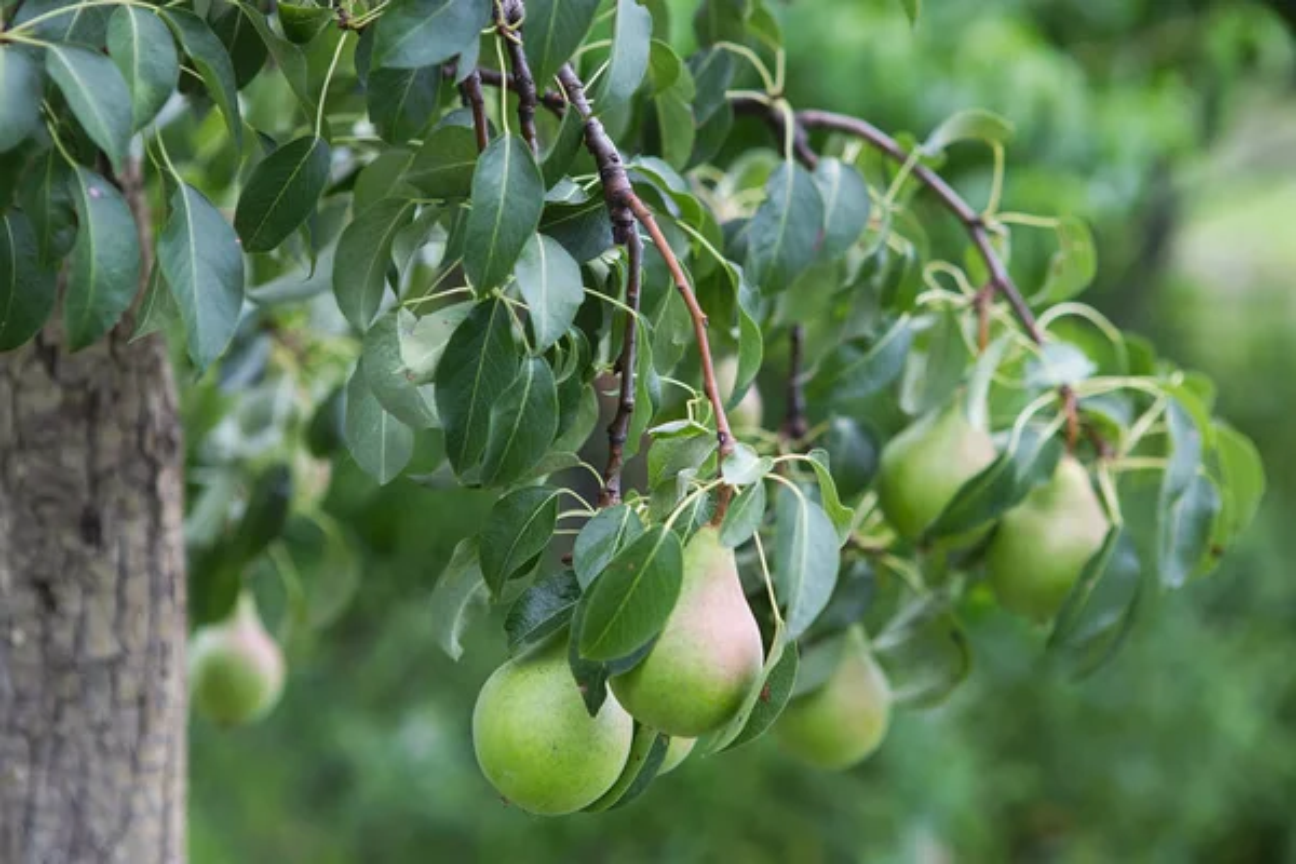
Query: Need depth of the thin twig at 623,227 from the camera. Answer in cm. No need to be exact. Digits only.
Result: 105
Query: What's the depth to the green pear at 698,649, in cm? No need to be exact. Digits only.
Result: 100
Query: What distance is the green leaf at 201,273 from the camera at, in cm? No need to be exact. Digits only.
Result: 103
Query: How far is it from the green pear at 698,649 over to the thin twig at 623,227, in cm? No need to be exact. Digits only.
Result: 18
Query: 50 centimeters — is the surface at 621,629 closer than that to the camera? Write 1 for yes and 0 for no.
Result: 0
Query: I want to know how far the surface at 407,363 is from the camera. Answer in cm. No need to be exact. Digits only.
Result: 106
